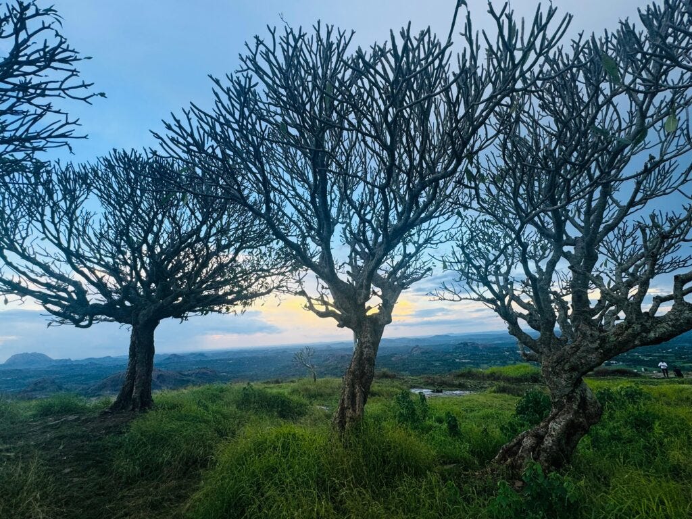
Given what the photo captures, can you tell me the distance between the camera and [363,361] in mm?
7039

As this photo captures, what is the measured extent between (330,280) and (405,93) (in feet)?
13.4

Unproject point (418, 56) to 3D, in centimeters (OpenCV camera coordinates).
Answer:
(109, -306, 498)

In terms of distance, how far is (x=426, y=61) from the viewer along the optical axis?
4688mm

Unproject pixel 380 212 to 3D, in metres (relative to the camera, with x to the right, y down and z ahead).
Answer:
(0.91, -1.25, 8.84)

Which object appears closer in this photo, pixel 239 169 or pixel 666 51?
pixel 666 51

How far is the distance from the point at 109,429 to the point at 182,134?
27.5 feet

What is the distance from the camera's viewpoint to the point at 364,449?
562 centimetres

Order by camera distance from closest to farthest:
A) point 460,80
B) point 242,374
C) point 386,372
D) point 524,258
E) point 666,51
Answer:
point 666,51 < point 460,80 < point 524,258 < point 386,372 < point 242,374

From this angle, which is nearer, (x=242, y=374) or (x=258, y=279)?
(x=258, y=279)

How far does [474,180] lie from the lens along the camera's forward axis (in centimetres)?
475

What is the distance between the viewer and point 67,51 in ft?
14.7

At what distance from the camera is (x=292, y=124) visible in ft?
18.4

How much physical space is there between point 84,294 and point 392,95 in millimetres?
12724

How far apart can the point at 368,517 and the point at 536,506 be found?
6.52 feet

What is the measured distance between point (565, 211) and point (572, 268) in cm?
235

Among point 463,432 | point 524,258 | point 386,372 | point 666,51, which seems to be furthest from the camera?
point 386,372

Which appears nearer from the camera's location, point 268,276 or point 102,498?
point 102,498

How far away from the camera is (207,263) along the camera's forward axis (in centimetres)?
1229

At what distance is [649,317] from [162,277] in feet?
43.0

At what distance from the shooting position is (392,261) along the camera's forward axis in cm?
1020

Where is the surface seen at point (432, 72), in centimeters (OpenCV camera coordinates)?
(140, -301, 533)

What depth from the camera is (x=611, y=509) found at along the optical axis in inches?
153
